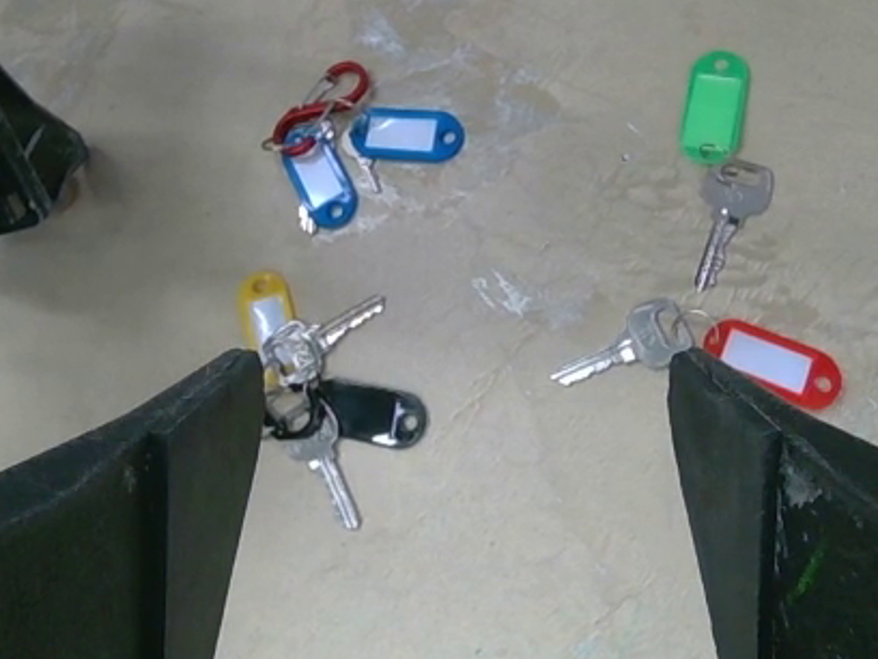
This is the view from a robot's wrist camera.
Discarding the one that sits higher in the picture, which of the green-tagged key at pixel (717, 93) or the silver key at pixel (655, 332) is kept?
the silver key
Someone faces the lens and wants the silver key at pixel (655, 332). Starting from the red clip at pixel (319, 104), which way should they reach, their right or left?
left
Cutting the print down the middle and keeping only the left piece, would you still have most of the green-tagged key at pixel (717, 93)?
no
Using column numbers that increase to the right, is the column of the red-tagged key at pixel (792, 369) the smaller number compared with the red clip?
no
